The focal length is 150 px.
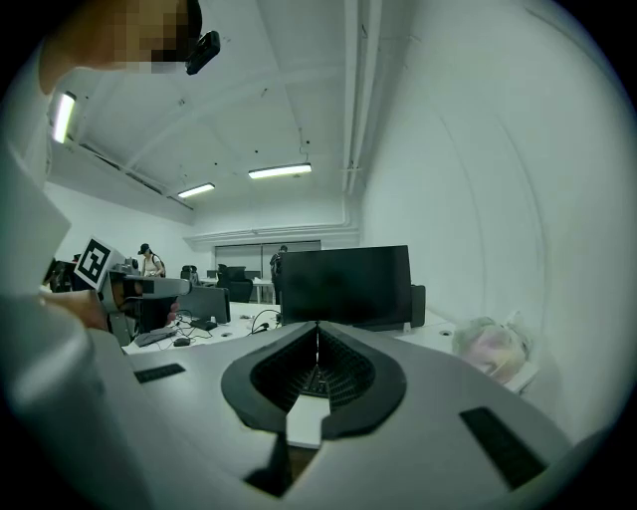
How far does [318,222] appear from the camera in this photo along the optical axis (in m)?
3.62

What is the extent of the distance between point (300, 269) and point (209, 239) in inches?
191.42

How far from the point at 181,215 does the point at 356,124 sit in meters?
5.69

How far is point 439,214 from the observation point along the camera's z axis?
2.819 feet

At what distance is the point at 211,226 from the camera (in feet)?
13.43

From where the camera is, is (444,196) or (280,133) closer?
(444,196)

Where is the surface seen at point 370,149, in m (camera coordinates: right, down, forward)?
(0.935, -1.833, 2.300)

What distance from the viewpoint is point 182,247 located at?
401.1 centimetres

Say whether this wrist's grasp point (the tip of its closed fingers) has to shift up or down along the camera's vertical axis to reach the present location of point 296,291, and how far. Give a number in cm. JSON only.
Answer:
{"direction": "down", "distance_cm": 13.0}

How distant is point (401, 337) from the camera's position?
2.171ft

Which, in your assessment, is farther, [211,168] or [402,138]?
[211,168]

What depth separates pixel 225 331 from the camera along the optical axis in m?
0.79

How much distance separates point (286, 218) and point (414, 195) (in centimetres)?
308.7

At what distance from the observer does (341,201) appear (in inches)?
138.94

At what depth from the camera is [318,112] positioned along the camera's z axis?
6.077 ft

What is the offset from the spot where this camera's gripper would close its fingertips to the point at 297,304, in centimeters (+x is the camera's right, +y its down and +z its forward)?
(-9.3, 19.1, 58.0)

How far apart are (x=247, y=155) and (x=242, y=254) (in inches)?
111.48

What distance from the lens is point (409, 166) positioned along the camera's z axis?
1.16m

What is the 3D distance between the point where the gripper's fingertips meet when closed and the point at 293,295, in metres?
0.62

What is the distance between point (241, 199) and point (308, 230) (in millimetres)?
2206

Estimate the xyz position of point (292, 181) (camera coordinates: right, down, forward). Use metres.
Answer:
(-0.673, -1.825, 3.633)

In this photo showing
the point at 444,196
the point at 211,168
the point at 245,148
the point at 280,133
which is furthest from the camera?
the point at 211,168

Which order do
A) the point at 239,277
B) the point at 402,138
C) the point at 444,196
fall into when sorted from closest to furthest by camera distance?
1. the point at 444,196
2. the point at 402,138
3. the point at 239,277

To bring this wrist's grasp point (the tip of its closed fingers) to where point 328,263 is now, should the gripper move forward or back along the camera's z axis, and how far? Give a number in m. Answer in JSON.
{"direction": "forward", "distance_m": 0.582}

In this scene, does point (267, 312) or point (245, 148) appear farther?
point (245, 148)

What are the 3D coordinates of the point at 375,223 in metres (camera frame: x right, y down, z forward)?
(1.001, -0.507, 2.504)

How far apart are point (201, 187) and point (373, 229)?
3.80 meters
